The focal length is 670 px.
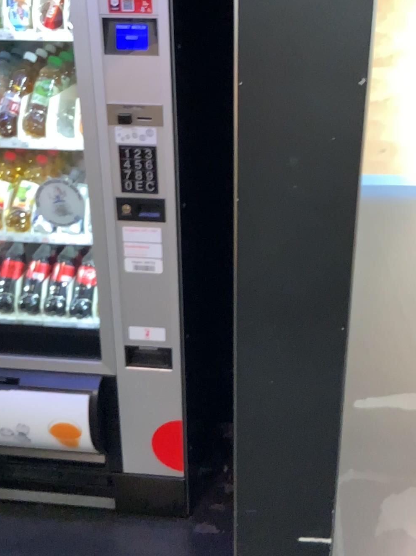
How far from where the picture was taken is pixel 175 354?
188 cm

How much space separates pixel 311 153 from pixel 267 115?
0.36 ft

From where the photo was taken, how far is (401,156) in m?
4.77

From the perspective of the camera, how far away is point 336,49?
117cm

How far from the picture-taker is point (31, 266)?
2044 millimetres

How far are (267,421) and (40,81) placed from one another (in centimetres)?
107

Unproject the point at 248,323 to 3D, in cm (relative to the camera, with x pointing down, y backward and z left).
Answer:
(10, -144, -9)

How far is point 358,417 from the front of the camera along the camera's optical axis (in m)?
2.47

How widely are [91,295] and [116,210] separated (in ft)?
1.35

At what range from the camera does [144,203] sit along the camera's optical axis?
5.36 ft

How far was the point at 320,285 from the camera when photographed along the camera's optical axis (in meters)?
1.39

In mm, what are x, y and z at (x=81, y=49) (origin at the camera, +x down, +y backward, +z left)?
(-505, -1480, 280)

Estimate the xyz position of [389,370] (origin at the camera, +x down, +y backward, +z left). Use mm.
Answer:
(375, -2743, -739)

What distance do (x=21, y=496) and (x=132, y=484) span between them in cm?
35

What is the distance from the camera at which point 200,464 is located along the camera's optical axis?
2185 millimetres

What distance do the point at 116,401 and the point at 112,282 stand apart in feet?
1.20

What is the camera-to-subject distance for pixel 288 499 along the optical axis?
1654 millimetres

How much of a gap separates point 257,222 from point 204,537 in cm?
110
